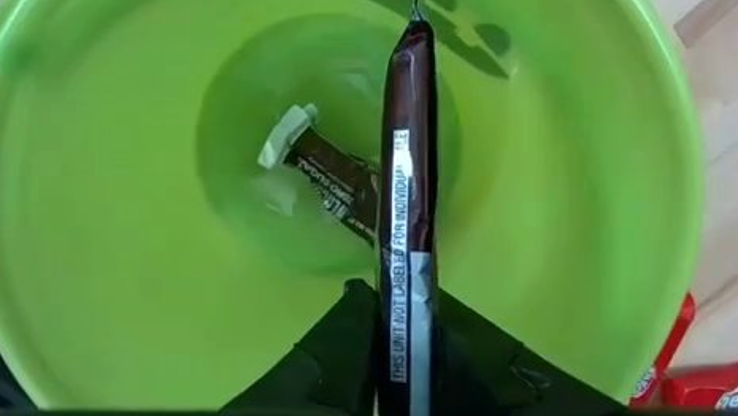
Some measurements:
Does the lime green bucket at pixel (121, 240) lie farther from the camera than the dark candy bar at pixel (408, 224)? True or false?
true
At what distance from the camera does the point at (578, 365) appear, in centimeters? Just the number.
12.9
What's the distance to the point at (249, 167) from the camera position, in centimeters? Just the number.
20.7
Which sits closer to the camera, the point at (392, 204) or the point at (670, 277), in this frame?
point at (392, 204)
